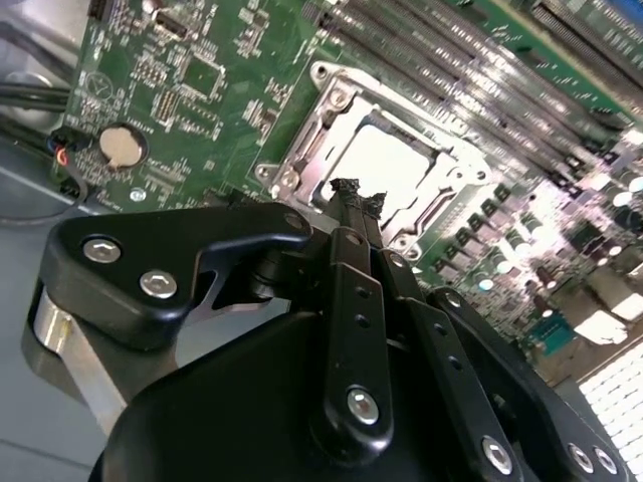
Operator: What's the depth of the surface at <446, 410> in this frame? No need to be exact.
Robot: The camera is 7cm from the surface at <446, 410>.
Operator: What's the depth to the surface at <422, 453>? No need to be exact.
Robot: I'd say 7cm.
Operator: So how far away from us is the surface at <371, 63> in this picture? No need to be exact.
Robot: The depth is 17cm.
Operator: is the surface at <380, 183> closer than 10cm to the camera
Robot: No
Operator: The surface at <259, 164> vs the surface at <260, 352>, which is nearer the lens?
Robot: The surface at <260, 352> is closer to the camera.
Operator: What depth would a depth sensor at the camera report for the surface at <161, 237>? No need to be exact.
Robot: It's about 8cm away.
